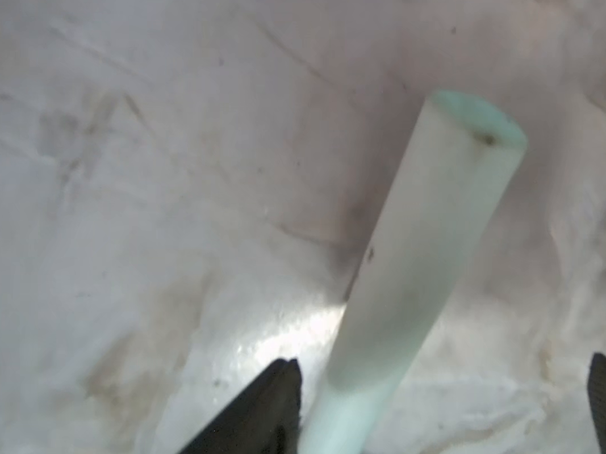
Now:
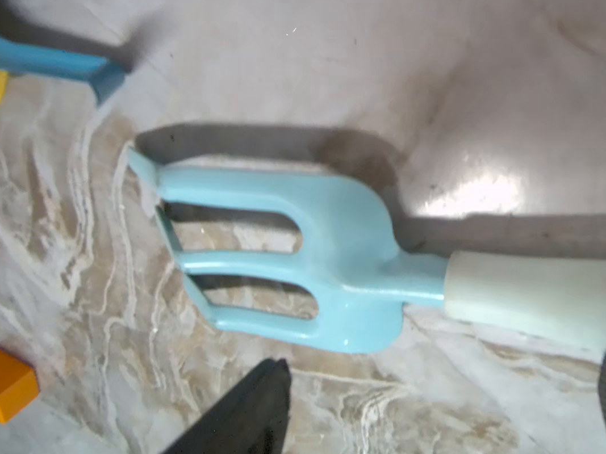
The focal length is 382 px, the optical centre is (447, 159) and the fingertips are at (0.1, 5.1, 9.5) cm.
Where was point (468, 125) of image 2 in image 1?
[232, 320]
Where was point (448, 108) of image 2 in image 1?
[208, 311]
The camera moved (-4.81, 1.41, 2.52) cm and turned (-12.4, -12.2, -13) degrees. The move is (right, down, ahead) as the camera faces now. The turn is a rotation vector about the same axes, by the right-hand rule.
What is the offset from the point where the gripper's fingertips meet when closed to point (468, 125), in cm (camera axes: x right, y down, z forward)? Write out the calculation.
Same point in image 1: (232, 320)
Lens distortion: small
With the camera's turn undone = (232, 320) rotated by (12.4, 12.2, 13) degrees = (319, 184)
Disparity in x = 319 - 468 = -149 px
Pixels from centre = 319 - 447 = -128 px
Depth = (focal length * move right - pixels from centre * move ahead) / disparity = (382 * (-4.81) - (-128) * 2.52) / (-149) = (-1837.42 - (-322.56)) / (-149) = -1514.86 / (-149) = 10.2 cm
Right of the camera = (x - centre x) * depth / focal length = (468 - 447) * 10.2 / 382 = 0.6 cm
Down from the camera = (y - centre y) * depth / focal length = (125 - 159) * 10.2 / 382 = -0.9 cm
Offset = (right, down, depth) - fingertips = (0.6, -0.9, 10.2) - (0.1, 5.1, 9.5) = (0.5, -6.0, 0.7) cm
Would closing now pinch that exact spot? no
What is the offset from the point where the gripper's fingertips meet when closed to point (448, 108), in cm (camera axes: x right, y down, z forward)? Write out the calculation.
Same point in image 1: (208, 311)
Lens distortion: small
With the camera's turn undone = (208, 311) rotated by (12.4, 12.2, 13) degrees = (302, 172)
Disparity in x = 302 - 448 = -146 px
Pixels from centre = 302 - 447 = -145 px
Depth = (focal length * move right - pixels from centre * move ahead) / disparity = (382 * (-4.81) - (-145) * 2.52) / (-146) = (-1837.42 - (-365.4)) / (-146) = -1472.02 / (-146) = 10.1 cm
Right of the camera = (x - centre x) * depth / focal length = (448 - 447) * 10.1 / 382 = 0.0 cm
Down from the camera = (y - centre y) * depth / focal length = (108 - 159) * 10.1 / 382 = -1.3 cm
Offset = (right, down, depth) - fingertips = (0.0, -1.3, 10.1) - (0.1, 5.1, 9.5) = (-0.1, -6.4, 0.6) cm
Would closing now pinch that exact spot? no
